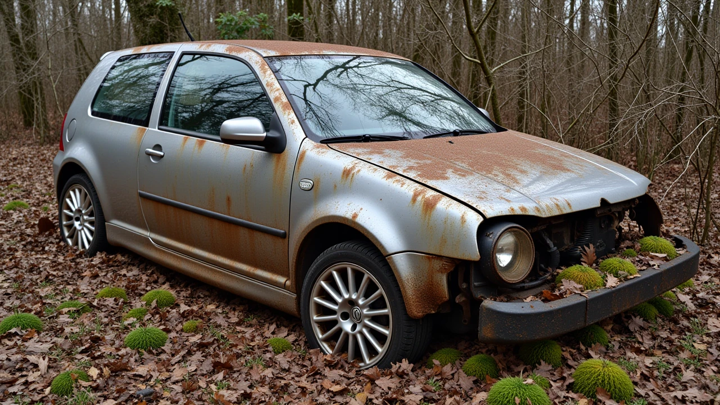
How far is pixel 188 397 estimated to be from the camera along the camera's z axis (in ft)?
11.0

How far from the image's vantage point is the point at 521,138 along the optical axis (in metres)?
4.49

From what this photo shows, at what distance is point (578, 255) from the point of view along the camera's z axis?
3.58 meters

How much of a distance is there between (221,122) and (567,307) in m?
2.63

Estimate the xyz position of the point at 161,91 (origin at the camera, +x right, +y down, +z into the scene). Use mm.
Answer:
(-1579, -882, 4961)

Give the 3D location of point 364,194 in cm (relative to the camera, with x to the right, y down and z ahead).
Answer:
(2, -4, 343)

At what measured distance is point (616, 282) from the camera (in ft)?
11.0

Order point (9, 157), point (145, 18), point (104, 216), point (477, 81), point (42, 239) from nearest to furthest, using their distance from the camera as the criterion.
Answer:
1. point (104, 216)
2. point (42, 239)
3. point (145, 18)
4. point (477, 81)
5. point (9, 157)

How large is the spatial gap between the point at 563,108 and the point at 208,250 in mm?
7926

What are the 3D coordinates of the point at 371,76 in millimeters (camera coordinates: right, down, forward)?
(82, -899, 4469)

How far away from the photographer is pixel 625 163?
11398 millimetres

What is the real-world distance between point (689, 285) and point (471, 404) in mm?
2346

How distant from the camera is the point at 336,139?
3844mm

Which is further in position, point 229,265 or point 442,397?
point 229,265

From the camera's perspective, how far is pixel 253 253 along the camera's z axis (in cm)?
414

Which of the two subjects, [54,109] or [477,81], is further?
[54,109]

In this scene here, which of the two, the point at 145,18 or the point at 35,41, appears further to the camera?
the point at 35,41

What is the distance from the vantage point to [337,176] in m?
3.56

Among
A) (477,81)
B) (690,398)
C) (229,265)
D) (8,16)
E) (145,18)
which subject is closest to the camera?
(690,398)

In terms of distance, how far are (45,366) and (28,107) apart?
18.2m

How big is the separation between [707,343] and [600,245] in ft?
3.01

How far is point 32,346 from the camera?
3977mm

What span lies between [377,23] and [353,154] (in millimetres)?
10164
